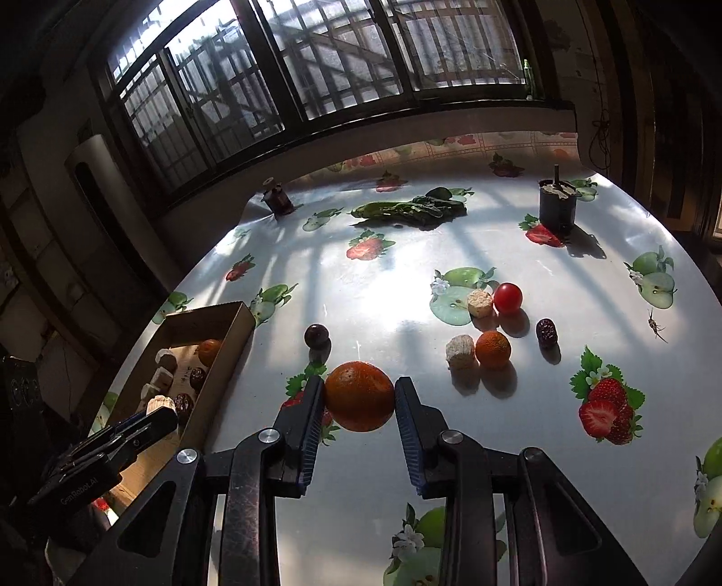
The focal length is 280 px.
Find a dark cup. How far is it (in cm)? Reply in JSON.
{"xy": [557, 205], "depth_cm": 27.4}
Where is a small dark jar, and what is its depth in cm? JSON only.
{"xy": [278, 199], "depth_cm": 64.3}
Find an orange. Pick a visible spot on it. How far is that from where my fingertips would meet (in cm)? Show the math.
Where the fingertips would meet: at (359, 387), depth ≈ 12.9 cm
Orange: at (360, 396), depth ≈ 11.2 cm
Forward = object depth - fingertip depth = 11.2 - 12.9 = -1.7 cm
Right of the fingertips ≈ 0.0 cm
Down from the fingertips ≈ -0.1 cm
Straight-line distance = sqrt(forward^2 + right^2 + down^2) = sqrt((-1.7)^2 + 0.0^2 + (-0.1)^2) = 1.7 cm
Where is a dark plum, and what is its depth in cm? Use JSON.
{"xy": [316, 336], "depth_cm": 27.8}
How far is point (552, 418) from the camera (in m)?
0.159
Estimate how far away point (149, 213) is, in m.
1.527
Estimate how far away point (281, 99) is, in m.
1.094
